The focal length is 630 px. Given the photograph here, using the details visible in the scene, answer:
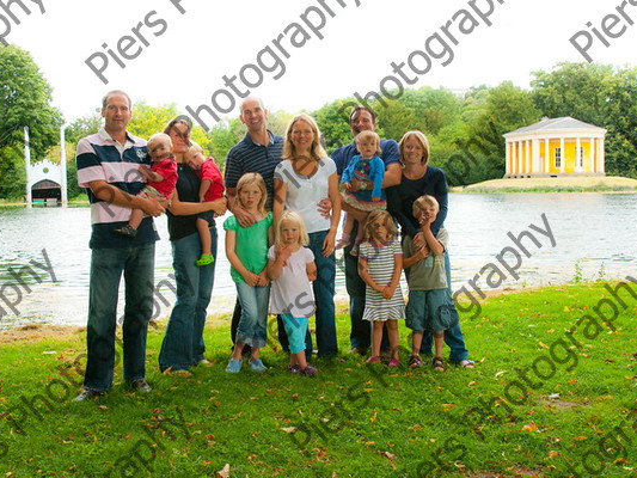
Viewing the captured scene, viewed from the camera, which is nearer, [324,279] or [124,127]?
[124,127]

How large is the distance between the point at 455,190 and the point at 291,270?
5599 cm

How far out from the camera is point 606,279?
11206mm

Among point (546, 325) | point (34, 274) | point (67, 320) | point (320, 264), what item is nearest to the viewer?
point (320, 264)

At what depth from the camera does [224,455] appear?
3.61 meters

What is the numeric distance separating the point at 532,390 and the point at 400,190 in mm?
1838

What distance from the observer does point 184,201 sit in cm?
494

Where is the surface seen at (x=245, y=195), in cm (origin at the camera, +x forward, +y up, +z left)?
(492, 34, 57)

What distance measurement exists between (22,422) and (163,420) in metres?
0.91

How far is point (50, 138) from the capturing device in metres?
52.3

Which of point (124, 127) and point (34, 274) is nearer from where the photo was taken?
point (124, 127)

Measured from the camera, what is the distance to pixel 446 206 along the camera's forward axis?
17.7 feet

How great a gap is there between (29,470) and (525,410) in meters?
3.07

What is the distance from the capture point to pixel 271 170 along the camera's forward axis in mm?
5165

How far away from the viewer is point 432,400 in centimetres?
443

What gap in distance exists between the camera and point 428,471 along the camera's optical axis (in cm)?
341

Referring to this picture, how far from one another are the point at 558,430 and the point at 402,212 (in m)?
2.11

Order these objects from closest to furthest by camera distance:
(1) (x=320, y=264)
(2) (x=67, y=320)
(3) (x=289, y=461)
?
(3) (x=289, y=461) → (1) (x=320, y=264) → (2) (x=67, y=320)

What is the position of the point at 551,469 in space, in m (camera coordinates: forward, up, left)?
(3.44, -1.24, -1.25)

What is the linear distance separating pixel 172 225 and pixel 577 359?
354 cm

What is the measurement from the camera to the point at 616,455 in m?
3.58

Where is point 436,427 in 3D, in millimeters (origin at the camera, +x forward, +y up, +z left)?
(4003, -1183, -743)

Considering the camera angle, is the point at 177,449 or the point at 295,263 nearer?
the point at 177,449
